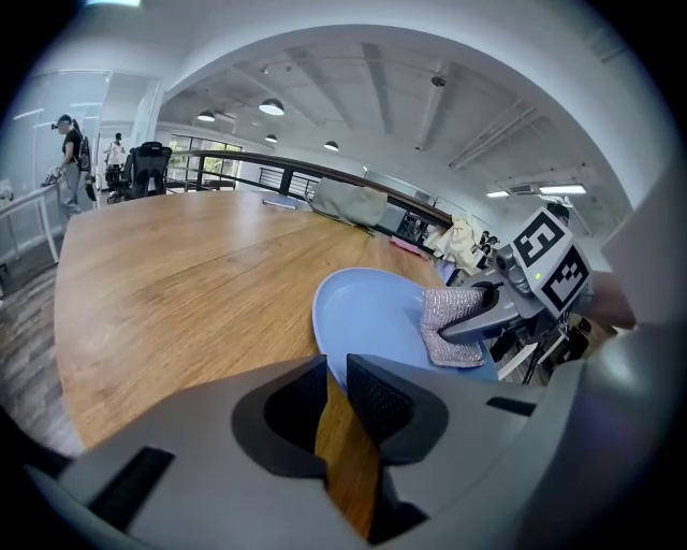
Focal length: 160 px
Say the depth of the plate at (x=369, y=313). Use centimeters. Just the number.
21.3

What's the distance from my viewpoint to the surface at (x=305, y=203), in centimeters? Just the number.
85.5

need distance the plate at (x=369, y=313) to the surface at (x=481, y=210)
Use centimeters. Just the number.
644.9

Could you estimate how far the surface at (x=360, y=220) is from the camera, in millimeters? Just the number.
701

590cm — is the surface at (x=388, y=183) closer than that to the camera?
Yes

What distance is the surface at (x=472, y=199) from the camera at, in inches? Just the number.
161.3

